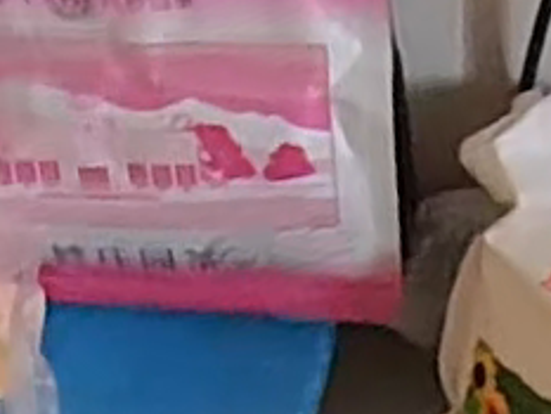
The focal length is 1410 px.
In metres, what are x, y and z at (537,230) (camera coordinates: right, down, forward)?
(0.102, 0.009, 0.541)

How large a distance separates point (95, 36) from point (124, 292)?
115 millimetres

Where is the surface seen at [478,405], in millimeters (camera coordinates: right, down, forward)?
(82, 81, 569)

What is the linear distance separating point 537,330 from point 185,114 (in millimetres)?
162

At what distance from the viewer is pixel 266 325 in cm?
61.0

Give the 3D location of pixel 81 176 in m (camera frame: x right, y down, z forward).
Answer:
(-0.078, -0.012, 0.588)

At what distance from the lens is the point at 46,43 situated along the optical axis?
56.2 centimetres

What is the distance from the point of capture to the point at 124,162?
57.9 cm

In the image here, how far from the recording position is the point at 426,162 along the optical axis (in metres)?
0.618

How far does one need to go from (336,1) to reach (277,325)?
0.153 m

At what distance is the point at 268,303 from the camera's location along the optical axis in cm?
60.5

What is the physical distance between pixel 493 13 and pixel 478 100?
0.139 ft

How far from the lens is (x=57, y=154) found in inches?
23.05

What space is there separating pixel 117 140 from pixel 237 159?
49 mm

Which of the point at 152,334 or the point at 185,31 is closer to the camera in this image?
the point at 185,31

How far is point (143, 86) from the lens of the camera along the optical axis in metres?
0.562

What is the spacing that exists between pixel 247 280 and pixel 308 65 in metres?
0.105

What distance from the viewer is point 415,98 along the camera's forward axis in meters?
0.604

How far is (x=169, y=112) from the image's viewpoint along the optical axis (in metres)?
0.565
